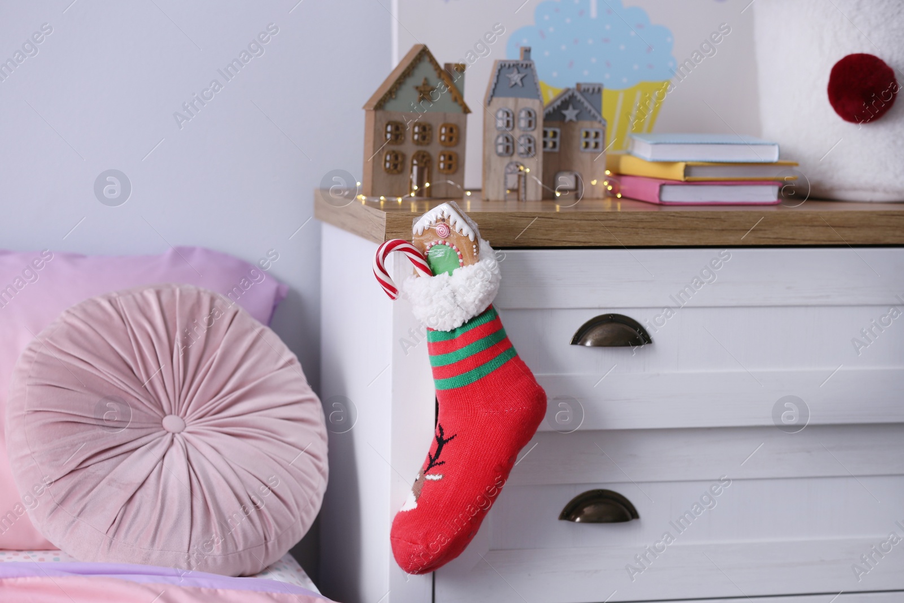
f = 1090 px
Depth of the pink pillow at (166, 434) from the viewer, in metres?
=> 1.29
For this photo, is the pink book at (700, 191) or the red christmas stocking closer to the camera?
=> red christmas stocking
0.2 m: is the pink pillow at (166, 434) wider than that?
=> Yes.
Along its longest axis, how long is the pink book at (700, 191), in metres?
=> 0.19
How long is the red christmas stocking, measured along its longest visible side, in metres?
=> 0.34
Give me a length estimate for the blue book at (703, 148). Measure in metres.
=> 0.18
